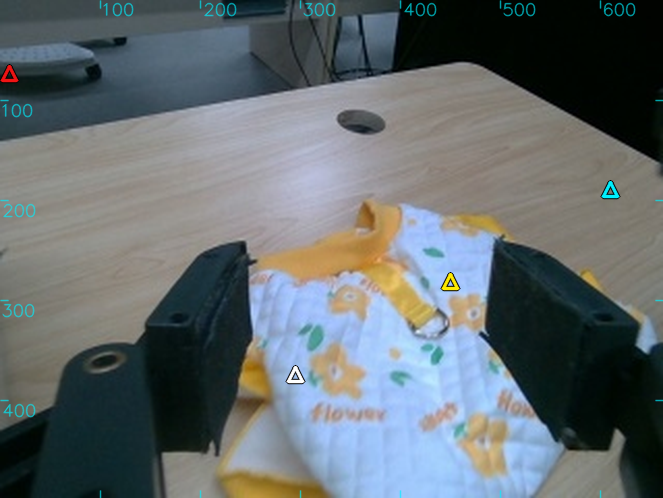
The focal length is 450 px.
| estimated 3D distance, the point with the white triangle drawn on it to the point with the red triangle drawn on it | 68 in |
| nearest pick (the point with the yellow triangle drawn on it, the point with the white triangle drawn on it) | The point with the white triangle drawn on it |
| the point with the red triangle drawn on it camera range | 57 in |
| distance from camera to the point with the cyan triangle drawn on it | 16 in |
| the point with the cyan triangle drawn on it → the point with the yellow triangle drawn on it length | 10 in |
